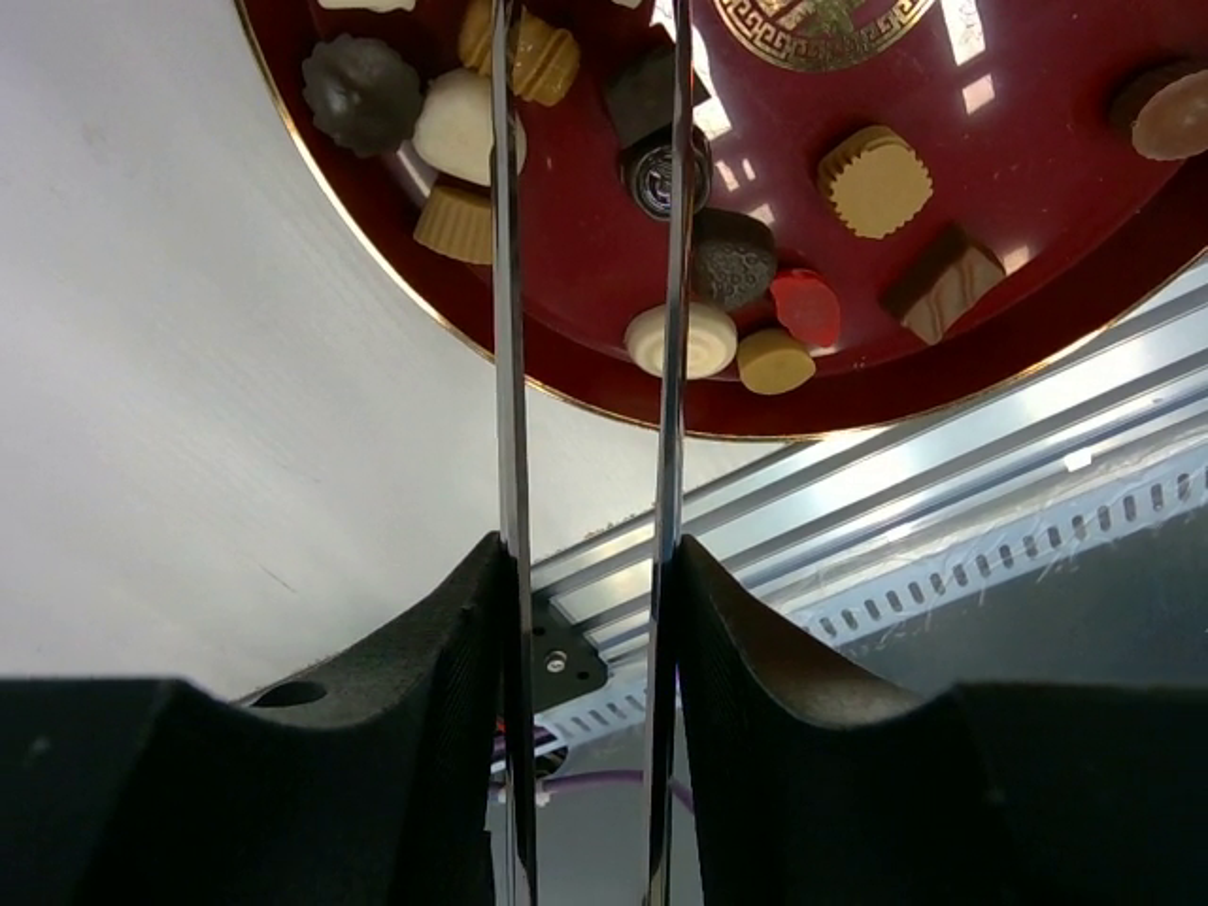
How far does the camera sit from the dark chocolate at (642, 85)? Roughly 195 mm from the viewpoint.
Tell me if the dark chocolate at (642, 85) would slide into a 40 mm opening without touching the sides. yes
Looking at this photo, what's the depth of the red plate at (1039, 170)? The depth is 232 mm.
Can you measure the red plate at (1039, 170) to the dark chocolate at (642, 85)? Just about 133 mm.
